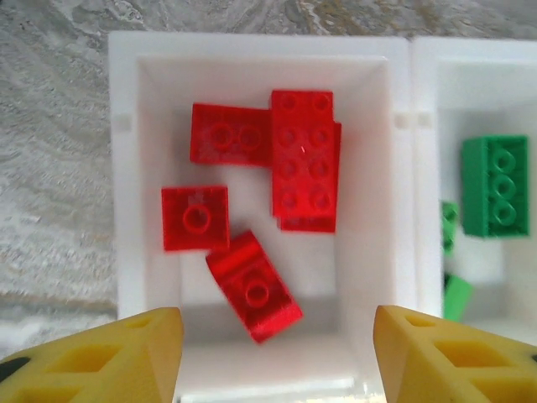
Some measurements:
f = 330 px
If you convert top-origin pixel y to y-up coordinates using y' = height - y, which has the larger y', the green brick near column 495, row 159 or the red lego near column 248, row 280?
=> the green brick
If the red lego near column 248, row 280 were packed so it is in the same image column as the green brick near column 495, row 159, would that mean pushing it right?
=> yes
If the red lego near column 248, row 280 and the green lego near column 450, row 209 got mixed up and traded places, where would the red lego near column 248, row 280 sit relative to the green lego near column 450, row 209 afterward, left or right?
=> right
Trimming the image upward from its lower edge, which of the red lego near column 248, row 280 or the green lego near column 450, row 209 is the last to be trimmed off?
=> the green lego
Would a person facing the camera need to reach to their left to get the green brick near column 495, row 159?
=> yes
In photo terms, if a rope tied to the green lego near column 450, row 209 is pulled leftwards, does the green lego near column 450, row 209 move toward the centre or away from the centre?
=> toward the centre
